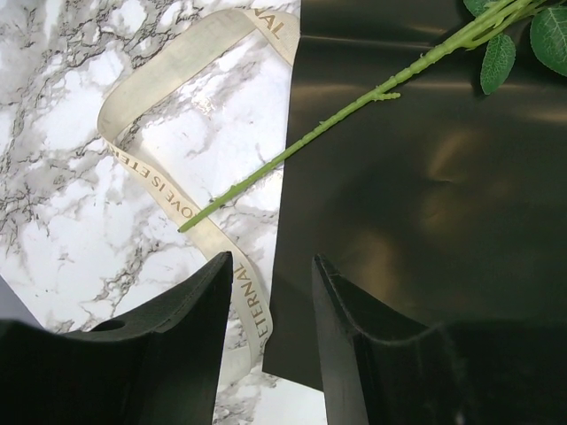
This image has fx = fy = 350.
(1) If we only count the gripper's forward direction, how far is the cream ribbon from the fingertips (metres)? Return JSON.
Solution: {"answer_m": 0.164}
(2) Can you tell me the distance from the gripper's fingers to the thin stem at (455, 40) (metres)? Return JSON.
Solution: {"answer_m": 0.149}
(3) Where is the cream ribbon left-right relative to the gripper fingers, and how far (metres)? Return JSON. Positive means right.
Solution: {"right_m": -0.046}
